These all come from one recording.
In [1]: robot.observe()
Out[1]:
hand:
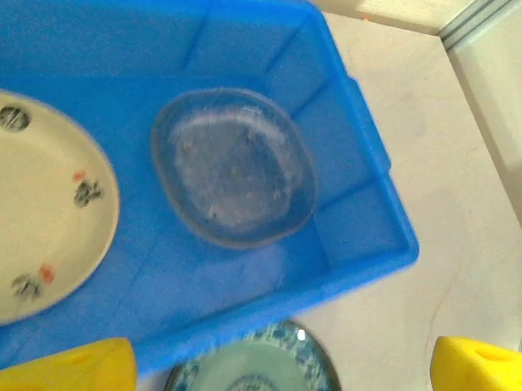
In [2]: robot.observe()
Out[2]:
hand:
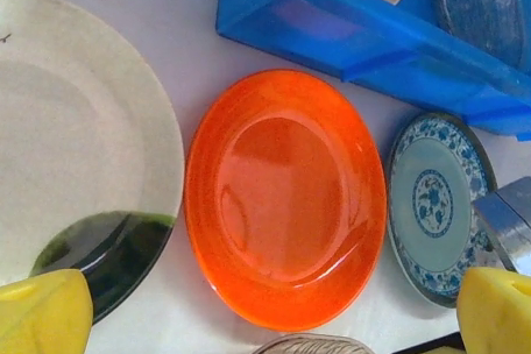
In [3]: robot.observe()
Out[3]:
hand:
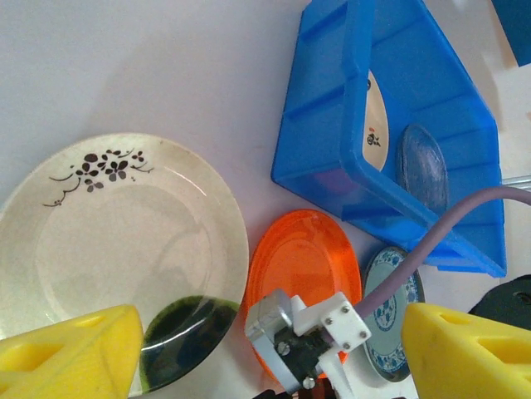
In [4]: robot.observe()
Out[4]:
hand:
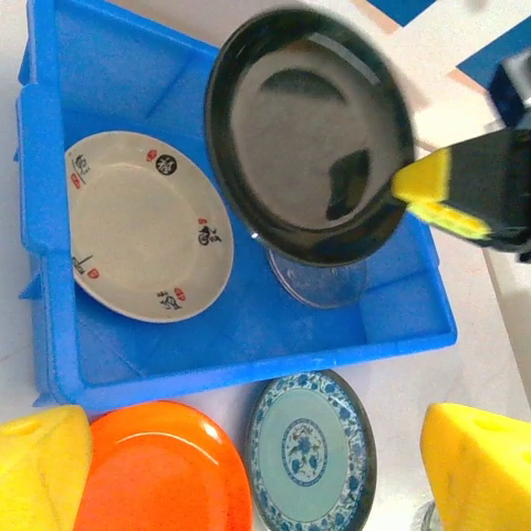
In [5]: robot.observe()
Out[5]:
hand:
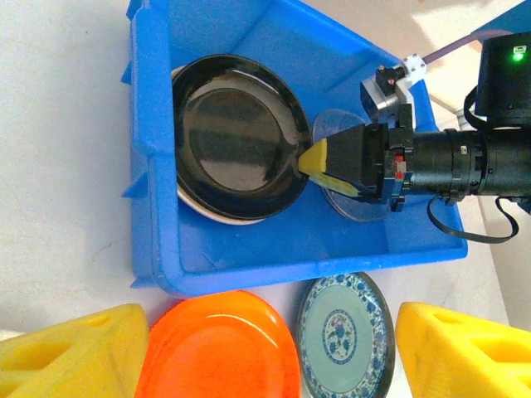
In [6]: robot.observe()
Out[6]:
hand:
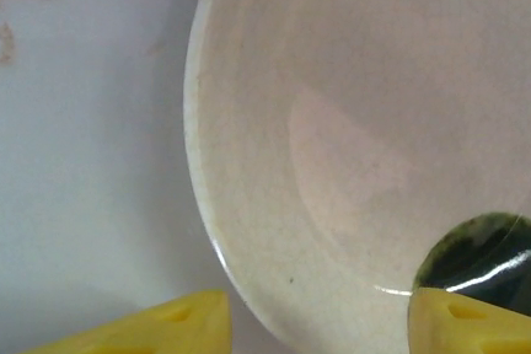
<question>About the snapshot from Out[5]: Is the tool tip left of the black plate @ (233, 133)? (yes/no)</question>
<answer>No.</answer>
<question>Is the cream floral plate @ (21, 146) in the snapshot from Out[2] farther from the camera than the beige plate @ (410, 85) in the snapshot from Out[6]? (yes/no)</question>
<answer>Yes.</answer>
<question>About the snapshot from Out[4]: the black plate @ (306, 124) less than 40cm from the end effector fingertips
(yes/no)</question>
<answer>Yes.</answer>
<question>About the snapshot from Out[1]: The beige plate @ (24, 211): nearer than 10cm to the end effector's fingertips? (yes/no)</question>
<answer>No.</answer>
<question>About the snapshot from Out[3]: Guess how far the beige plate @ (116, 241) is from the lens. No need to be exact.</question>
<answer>19cm.</answer>
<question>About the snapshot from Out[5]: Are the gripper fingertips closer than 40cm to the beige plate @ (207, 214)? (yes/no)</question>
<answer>Yes.</answer>
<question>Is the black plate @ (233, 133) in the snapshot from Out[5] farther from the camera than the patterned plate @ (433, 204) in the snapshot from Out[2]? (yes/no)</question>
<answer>No.</answer>
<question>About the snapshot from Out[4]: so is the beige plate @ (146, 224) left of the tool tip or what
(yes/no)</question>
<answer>Yes.</answer>
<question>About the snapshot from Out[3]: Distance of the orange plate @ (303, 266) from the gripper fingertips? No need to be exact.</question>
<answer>21cm.</answer>
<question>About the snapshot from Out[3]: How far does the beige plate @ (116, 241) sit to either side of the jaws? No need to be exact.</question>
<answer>Left 9cm.</answer>
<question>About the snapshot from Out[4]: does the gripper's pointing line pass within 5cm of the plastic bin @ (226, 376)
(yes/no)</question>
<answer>No.</answer>
